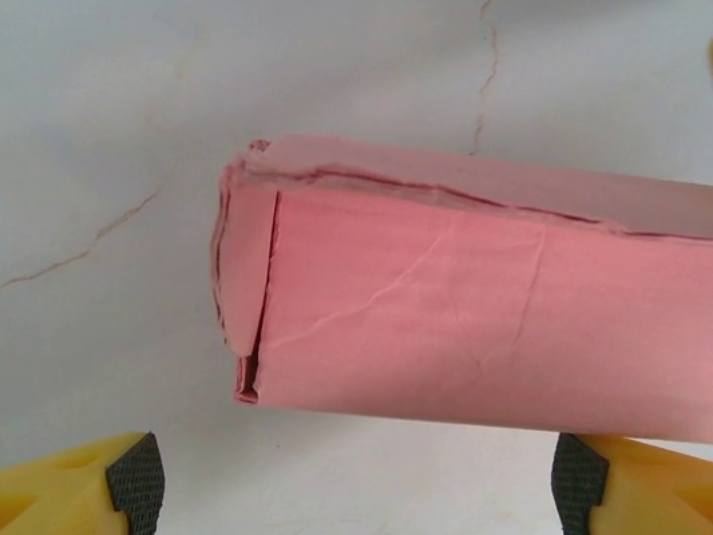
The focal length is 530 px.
Query: Does the paper box located at [496, 304] appear deeper in the image than pixel [158, 123]? (Y/N)
Result: N
Query: Does pixel [468, 266] appear deeper in the image than pixel [161, 431]? (Y/N)
Result: N
Query: Does pixel [660, 365] appear deeper in the image than pixel [54, 359]? (Y/N)
Result: N
Query: depth from camera for pixel [488, 480]
Report lengths in millimeters.
Result: 172
Query: How far from the camera would you say pixel [130, 349] is? Report lengths in millimeters.
Result: 171
